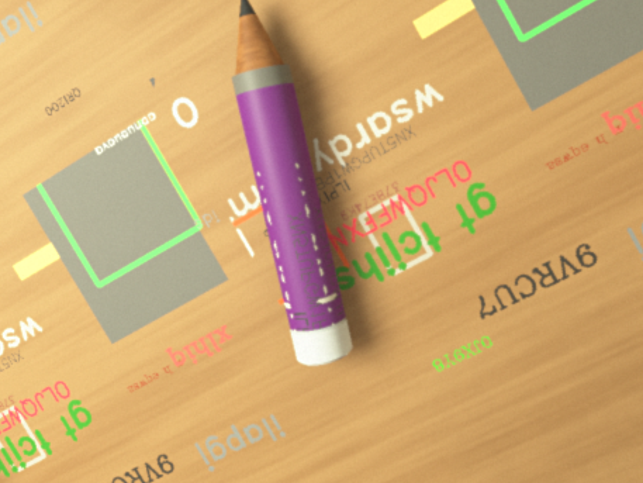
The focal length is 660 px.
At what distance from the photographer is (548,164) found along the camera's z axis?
205 mm

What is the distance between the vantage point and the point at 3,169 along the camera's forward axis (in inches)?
9.19

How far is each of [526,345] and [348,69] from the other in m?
0.106

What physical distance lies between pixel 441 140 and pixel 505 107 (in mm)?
22

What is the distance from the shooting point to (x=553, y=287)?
21.2 cm

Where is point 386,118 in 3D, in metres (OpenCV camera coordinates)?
(0.021, -0.039, 0.209)

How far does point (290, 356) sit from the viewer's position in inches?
9.06

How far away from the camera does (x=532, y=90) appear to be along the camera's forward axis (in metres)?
0.201

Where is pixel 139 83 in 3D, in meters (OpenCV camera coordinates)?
(-0.061, -0.053, 0.220)

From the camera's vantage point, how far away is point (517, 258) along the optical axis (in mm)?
212

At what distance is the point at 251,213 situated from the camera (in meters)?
0.222

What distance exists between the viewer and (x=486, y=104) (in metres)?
0.204

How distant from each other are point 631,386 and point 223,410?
136mm

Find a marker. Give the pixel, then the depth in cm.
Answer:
(289, 196), 20.1 cm
